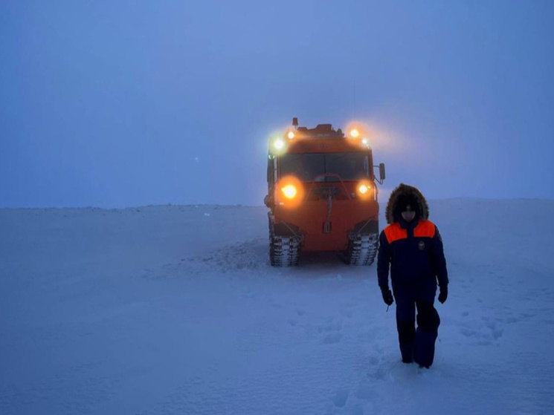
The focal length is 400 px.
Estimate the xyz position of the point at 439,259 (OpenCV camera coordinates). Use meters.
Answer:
(1.40, 0.45, 3.49)

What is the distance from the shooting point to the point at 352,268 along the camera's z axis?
889cm

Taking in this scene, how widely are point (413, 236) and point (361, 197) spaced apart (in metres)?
4.99

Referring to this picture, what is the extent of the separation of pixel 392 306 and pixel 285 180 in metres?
3.73

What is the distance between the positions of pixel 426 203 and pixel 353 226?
4.67m

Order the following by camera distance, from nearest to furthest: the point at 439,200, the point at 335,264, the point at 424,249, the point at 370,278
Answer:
1. the point at 424,249
2. the point at 370,278
3. the point at 335,264
4. the point at 439,200

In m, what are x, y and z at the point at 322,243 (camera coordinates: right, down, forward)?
(0.95, 0.74, 8.42)

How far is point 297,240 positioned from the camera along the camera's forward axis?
27.8 feet

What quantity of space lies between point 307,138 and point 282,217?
2033mm

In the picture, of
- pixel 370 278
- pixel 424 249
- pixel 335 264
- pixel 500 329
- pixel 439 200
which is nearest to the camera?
pixel 424 249

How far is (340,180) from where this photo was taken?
840cm

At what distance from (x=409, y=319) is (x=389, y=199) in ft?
3.58

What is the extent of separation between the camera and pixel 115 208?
29.9 m

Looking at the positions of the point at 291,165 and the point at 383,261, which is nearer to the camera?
the point at 383,261

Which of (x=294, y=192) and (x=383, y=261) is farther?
(x=294, y=192)

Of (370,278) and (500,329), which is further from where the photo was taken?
(370,278)

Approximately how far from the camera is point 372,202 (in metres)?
8.41

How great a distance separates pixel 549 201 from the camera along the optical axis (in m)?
23.4

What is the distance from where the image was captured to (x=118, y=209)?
2887 cm

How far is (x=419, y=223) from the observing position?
353 cm

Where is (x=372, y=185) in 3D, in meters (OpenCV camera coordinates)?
(2.03, -0.48, 8.61)

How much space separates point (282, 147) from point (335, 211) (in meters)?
1.95

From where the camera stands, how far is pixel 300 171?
8891mm
